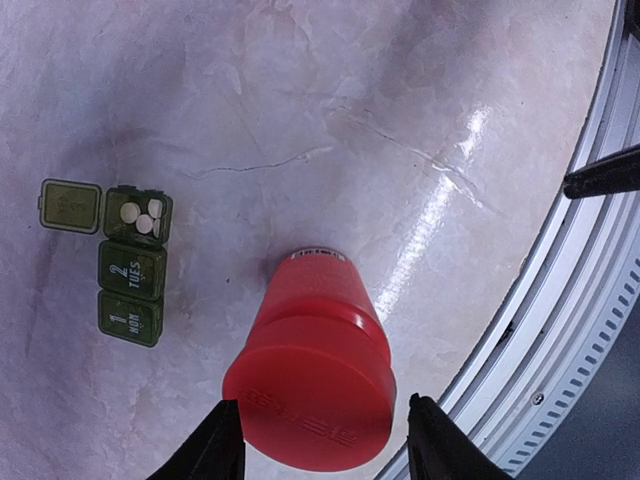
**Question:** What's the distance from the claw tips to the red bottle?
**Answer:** 1.6 cm

